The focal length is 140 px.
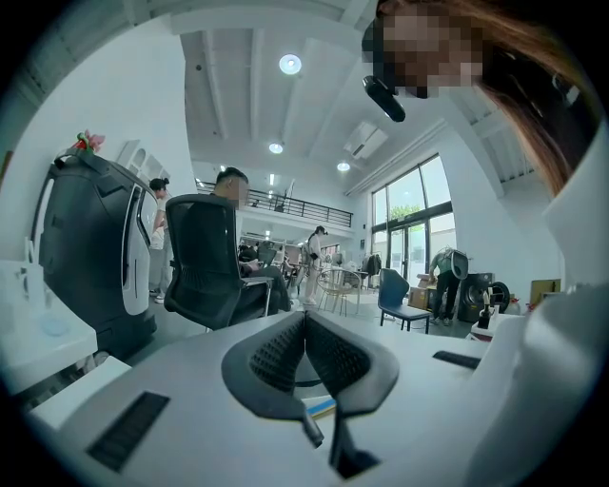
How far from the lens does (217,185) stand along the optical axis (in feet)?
2.603

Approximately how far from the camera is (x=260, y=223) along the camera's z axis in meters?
6.445

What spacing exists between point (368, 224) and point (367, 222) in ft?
0.309

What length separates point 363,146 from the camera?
421.4 centimetres

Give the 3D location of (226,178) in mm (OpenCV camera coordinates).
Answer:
(-465, -387, 776)

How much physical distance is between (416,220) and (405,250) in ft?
3.567

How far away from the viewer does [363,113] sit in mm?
3838

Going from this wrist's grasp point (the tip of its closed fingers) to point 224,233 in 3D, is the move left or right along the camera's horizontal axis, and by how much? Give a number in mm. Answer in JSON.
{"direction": "left", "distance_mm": 345}

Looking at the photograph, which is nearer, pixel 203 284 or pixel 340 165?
pixel 203 284

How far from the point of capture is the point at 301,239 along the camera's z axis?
23.996 ft

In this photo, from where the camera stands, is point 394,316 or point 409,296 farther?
point 409,296

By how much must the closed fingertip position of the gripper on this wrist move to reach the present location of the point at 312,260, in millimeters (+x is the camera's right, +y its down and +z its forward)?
(171, 305, 2686)

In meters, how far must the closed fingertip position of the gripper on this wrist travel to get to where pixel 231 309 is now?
0.629

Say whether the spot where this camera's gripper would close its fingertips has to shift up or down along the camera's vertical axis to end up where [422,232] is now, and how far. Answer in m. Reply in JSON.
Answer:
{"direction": "up", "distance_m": 0.353}

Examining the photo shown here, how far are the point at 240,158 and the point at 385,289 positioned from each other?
23.375 ft

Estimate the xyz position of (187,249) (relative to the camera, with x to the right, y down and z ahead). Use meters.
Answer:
(-0.583, 0.040, 0.615)

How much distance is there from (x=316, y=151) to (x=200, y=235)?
6.923 m

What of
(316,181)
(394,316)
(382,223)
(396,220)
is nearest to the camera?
(394,316)

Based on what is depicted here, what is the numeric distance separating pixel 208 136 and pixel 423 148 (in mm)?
8614

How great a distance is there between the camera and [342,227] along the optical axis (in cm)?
690.9

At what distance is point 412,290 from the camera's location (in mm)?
3080

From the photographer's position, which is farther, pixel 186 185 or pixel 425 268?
pixel 425 268

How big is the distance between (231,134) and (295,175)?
356.8 cm

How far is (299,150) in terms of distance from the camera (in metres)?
6.180

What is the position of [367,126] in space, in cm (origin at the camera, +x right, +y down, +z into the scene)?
(213.5, -385.8, 379.1)

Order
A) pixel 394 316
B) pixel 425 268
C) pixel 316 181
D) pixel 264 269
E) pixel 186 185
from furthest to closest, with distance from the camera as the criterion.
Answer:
1. pixel 316 181
2. pixel 425 268
3. pixel 186 185
4. pixel 394 316
5. pixel 264 269

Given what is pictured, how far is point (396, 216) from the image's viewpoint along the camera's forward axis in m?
4.919
